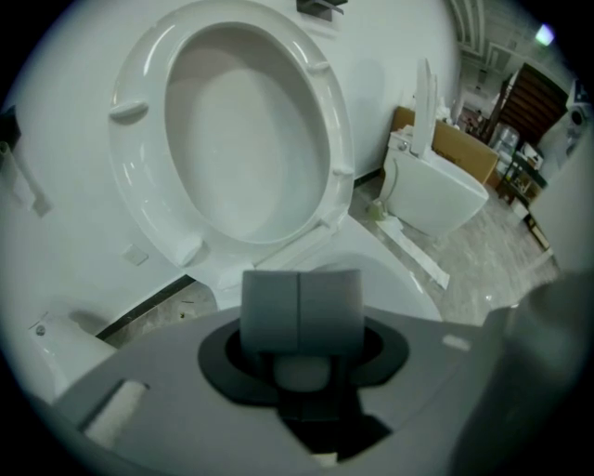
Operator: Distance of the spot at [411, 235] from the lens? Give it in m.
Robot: ~0.743 meters
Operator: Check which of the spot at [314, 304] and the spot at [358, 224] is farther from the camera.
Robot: the spot at [358, 224]
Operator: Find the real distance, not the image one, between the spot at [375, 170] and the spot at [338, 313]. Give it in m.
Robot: ~1.334 meters
